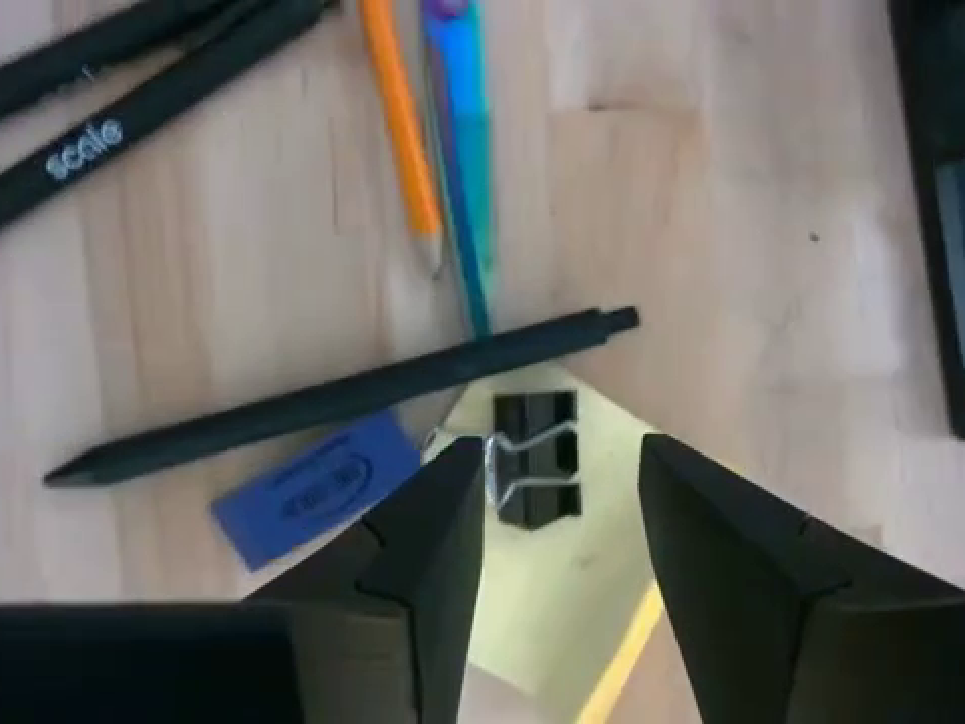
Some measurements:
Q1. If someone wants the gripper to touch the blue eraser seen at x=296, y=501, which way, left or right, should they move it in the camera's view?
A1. left

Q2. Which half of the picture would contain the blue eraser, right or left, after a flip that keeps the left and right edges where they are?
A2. left

